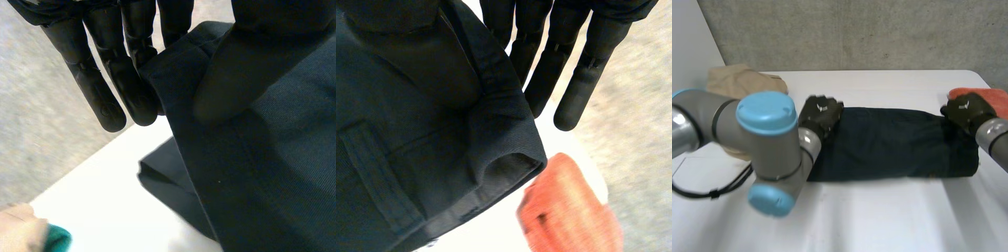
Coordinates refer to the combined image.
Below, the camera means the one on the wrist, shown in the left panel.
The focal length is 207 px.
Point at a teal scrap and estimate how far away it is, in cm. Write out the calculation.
Position in the image: (55, 239)
Edge pixels: (46, 238), (71, 242)
Size in the image = √((71 − 46)² + (242 − 238)²) = 25 px
True size ≈ 3.5 cm
Depth = focal length × true size / size in the image = 207 × 3.5 / 25 = 29.0 cm
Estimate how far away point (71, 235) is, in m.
0.32
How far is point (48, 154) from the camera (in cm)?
57.5
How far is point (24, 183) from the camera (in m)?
0.55
